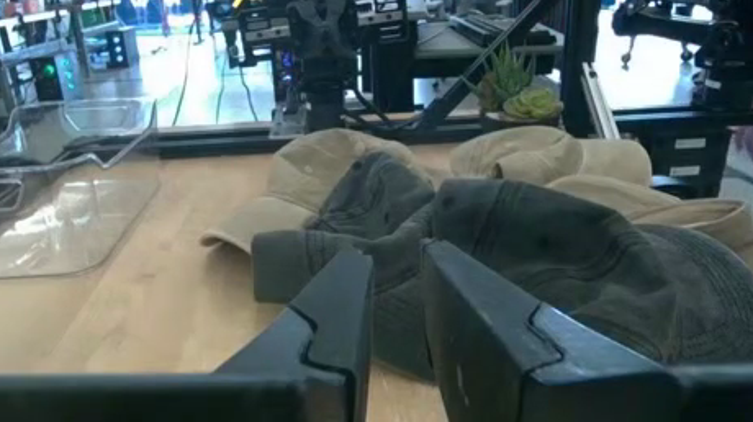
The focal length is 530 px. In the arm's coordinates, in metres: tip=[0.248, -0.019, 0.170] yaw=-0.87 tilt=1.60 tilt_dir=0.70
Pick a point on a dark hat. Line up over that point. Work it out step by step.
Dark hat: at (650, 282)
Spot straight below the gripper: below the picture
Offset right in the picture ≈ 0.155 m
Offset up in the picture ≈ 0.159 m
Picture right, in the arm's axes = (cos(yaw), sin(yaw)) = (cos(-0.87), sin(-0.87)) = (0.645, -0.764)
Picture up, in the arm's axes = (-sin(yaw), cos(yaw)) = (0.764, 0.645)
Move = offset right × picture right + offset up × picture up = 0.155 × (0.645, -0.764) + 0.159 × (0.764, 0.645) = (0.221, -0.016) m
Goal = tip + move = (0.248, -0.019) + (0.221, -0.016) = (0.469, -0.035) m
Distance to move = √(0.221² + (-0.016)²) = 0.222 m
Lined up before moving (within 0.02 m)? 0.222 ≥ 0.02, so no
